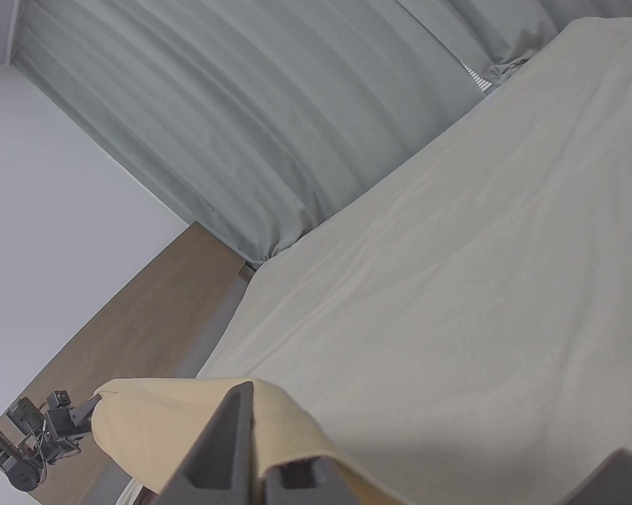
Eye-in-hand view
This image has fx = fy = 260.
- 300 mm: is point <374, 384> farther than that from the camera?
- yes
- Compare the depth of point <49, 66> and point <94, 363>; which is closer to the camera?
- Point <94, 363> is closer to the camera.
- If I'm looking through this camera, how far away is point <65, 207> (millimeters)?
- The depth is 942 mm.
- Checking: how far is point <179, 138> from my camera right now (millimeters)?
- Looks like 1178 mm.
